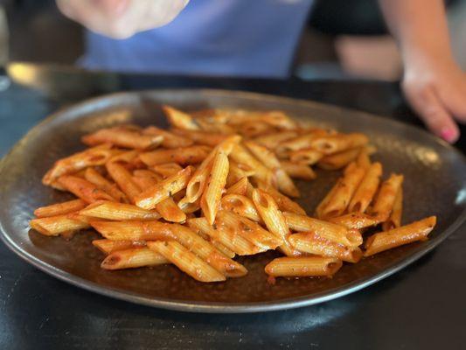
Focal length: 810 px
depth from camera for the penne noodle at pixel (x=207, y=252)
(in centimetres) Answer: about 43.4 centimetres
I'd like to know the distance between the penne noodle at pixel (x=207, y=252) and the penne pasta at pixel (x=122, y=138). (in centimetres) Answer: about 11.5 centimetres
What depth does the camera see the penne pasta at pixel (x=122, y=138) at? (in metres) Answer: about 0.511 metres
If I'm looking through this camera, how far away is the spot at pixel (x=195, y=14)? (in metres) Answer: about 0.635 metres
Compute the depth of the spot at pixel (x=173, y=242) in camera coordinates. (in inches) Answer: about 17.1 inches
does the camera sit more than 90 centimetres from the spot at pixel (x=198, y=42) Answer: nope
